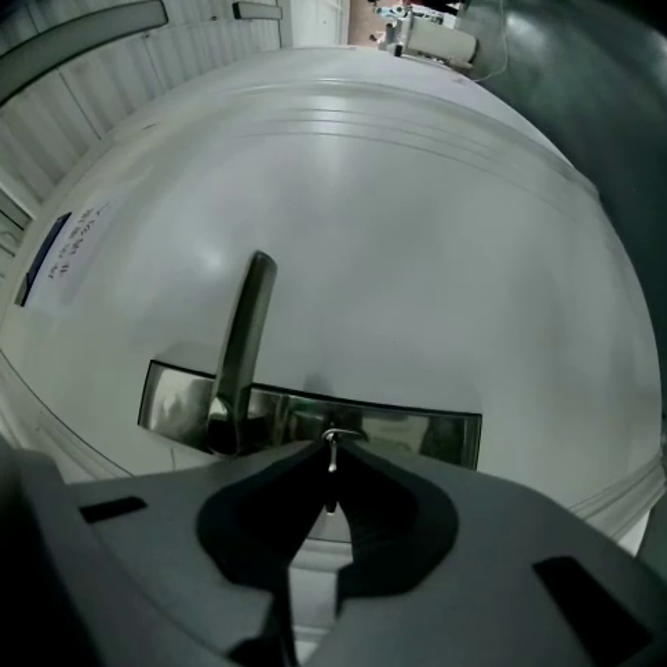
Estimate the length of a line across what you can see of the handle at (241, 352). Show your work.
Real size ≈ 2.2 cm
Endpoints: (222, 349), (257, 356)
Apparent size = √((257 − 222)² + (356 − 349)²) = 36 px
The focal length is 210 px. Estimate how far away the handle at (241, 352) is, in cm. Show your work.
Distance from the camera = focal length × real size / apparent size = 210 × 2.2 / 36 = 12.8 cm
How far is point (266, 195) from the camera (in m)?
0.24
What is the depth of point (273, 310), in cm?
19.1
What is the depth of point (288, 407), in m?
0.16
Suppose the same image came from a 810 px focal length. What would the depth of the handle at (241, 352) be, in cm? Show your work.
Distance from the camera = focal length × real size / apparent size = 810 × 2.2 / 36 = 49.5 cm
